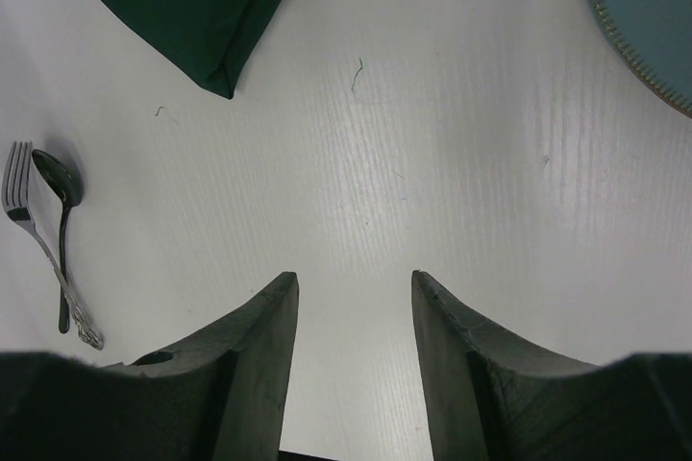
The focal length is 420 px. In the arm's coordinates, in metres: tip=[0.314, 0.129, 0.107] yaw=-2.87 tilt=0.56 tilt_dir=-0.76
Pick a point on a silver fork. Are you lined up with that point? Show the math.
Silver fork: at (18, 165)
Where the gripper would land: (408, 194)
Gap right in the picture: about -0.290 m
Gap up in the picture: about -0.002 m
Picture right, in the arm's axes = (cos(yaw), sin(yaw)) = (cos(-2.87), sin(-2.87)) = (-0.963, -0.268)
Picture up, in the arm's axes = (-sin(yaw), cos(yaw)) = (0.268, -0.963)
Move = gap right * picture right + gap up * picture up = -0.290 * (-0.963, -0.268) + (-0.002) * (0.268, -0.963) = (0.279, 0.080) m
New position = tip + move = (0.314, 0.129) + (0.279, 0.080) = (0.593, 0.209) m
Distance to move = sqrt(0.279^2 + 0.080^2) = 0.290 m
Lined up (within 0.02 m)? 0.290 >= 0.02, so no
